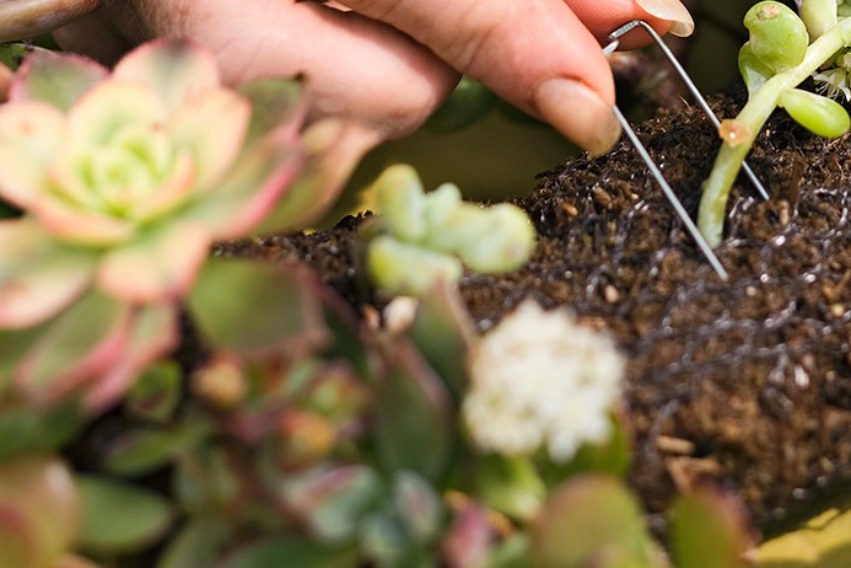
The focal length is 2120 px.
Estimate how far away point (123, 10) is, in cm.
42.7
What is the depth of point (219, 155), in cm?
34.7
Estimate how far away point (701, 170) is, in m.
0.411
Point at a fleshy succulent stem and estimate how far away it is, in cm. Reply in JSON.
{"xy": [753, 128], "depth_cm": 40.6}
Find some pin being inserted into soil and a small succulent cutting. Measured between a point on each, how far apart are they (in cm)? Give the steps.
Pin being inserted into soil: pixel (647, 156), depth ≈ 40.5 cm
Small succulent cutting: pixel (828, 49), depth ≈ 41.3 cm
Gap across the image ≈ 4.1 cm
Depth gap = 41.3 - 40.5 = 0.8 cm
Straight-line distance = √(gap across the image² + depth gap²) = √(4.1² + 0.8²) = 4.2 cm
